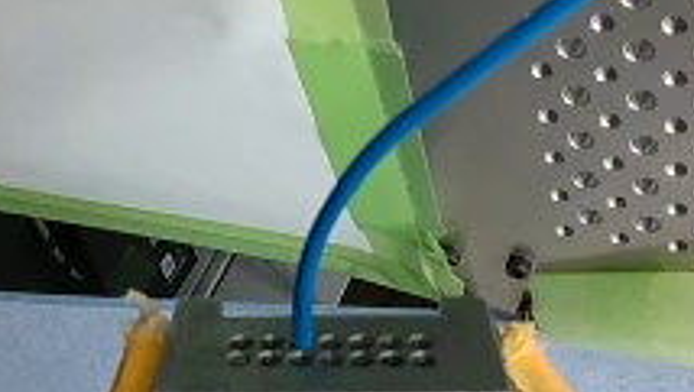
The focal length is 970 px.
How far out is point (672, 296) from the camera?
36.5cm

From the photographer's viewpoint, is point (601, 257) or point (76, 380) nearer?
point (601, 257)

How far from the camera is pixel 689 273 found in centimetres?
36.3

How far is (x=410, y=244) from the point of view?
420 mm

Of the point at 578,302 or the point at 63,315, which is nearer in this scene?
the point at 578,302

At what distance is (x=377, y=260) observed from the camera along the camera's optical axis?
443 mm

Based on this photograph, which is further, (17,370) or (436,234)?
(17,370)

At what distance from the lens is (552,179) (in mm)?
354

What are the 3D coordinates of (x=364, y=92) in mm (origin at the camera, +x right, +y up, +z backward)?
(6, 38, -356)

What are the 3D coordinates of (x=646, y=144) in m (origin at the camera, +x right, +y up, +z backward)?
(0.099, 0.017, -0.328)

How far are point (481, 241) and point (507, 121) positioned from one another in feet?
0.238

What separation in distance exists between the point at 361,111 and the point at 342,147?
0.025 meters

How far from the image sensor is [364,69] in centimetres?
34.6

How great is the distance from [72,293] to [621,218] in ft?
2.302

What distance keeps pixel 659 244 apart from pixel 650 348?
49mm

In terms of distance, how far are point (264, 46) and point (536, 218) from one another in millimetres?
121

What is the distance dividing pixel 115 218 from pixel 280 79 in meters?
0.187

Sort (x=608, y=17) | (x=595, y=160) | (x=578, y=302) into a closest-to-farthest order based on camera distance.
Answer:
(x=608, y=17), (x=595, y=160), (x=578, y=302)

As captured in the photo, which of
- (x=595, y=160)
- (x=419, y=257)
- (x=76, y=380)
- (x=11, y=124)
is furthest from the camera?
(x=76, y=380)

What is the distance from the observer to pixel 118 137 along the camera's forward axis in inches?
17.85

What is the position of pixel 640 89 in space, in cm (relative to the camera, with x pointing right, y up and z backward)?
(9.1, 3.3, -30.7)

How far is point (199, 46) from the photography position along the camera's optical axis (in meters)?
0.376

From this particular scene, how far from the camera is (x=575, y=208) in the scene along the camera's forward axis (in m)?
0.361
